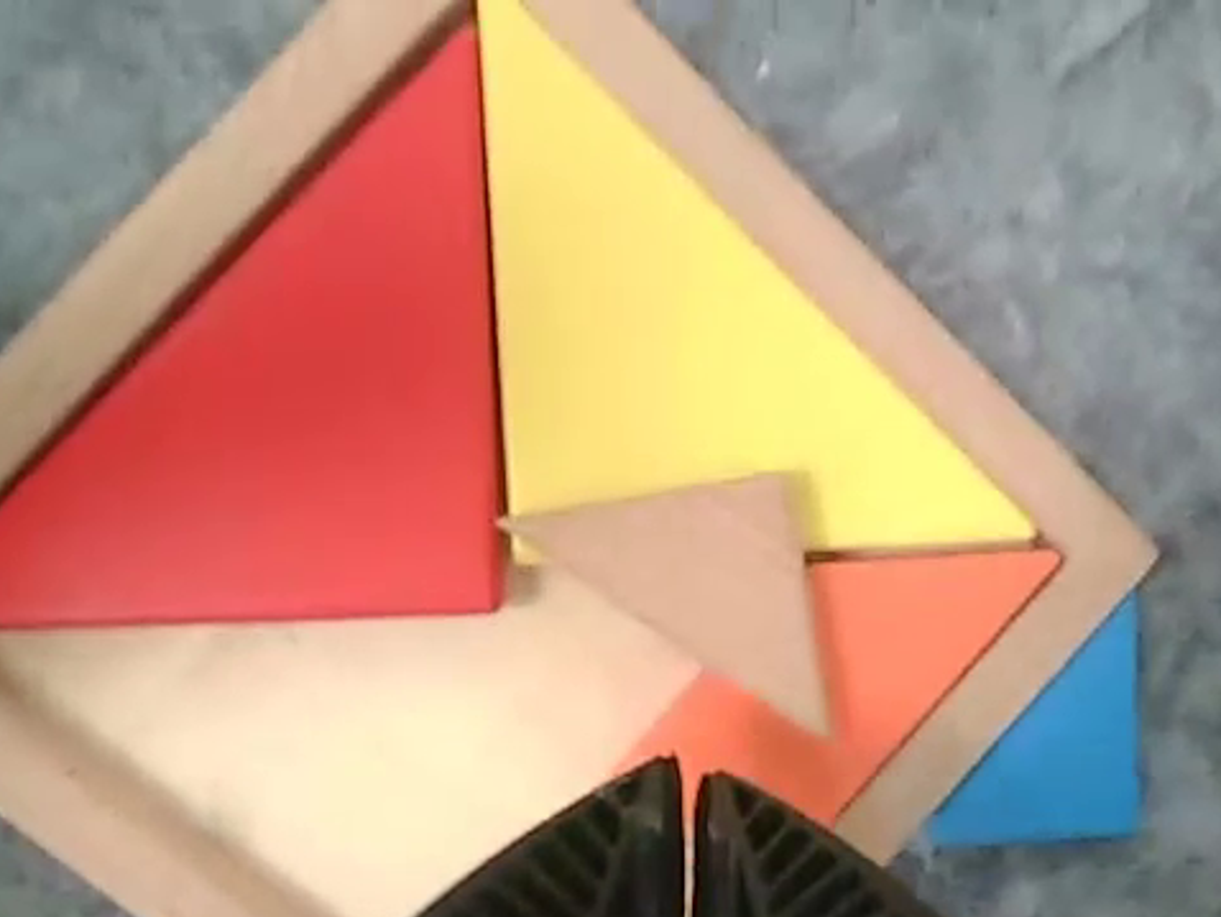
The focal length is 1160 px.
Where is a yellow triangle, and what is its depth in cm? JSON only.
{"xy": [678, 335], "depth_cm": 14.3}
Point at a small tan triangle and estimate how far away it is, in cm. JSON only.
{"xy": [706, 575], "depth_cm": 14.6}
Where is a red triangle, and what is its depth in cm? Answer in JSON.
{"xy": [292, 435], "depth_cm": 13.7}
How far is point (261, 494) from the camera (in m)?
0.137
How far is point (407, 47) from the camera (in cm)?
13.6
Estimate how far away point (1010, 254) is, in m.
0.158
